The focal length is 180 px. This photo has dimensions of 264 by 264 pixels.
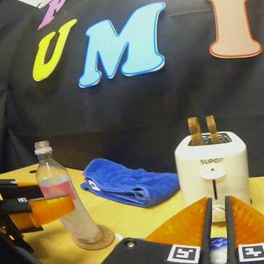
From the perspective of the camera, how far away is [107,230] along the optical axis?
298mm

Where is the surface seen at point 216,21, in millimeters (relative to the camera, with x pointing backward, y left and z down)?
(-400, -214, -388)

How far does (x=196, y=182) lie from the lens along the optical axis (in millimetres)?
259

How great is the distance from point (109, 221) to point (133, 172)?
0.777 feet

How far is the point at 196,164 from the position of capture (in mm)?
252

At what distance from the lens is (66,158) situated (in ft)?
2.420

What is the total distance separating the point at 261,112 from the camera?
38.3 centimetres

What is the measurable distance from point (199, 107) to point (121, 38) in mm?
378

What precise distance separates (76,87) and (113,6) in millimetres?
388

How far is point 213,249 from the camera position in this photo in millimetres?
74

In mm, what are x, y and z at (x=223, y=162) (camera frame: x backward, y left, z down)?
(-234, -130, 53)

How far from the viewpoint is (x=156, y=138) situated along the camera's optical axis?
0.531 metres

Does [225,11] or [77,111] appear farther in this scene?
[77,111]

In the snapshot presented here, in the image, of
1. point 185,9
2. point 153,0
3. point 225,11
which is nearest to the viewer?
point 225,11

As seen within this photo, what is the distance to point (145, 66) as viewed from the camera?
49.5 centimetres

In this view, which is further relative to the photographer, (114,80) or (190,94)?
(114,80)

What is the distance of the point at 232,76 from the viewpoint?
40.9cm

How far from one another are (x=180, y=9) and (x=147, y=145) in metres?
0.517

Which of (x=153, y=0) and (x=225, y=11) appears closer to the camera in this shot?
(x=225, y=11)

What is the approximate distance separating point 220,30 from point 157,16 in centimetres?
21.9

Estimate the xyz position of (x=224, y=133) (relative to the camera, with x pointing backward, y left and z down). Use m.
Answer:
(-0.359, -0.206, 0.006)

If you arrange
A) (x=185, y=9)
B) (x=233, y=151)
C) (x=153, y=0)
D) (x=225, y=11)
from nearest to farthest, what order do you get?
(x=233, y=151) < (x=225, y=11) < (x=185, y=9) < (x=153, y=0)

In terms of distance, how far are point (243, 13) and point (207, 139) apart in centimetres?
47.5
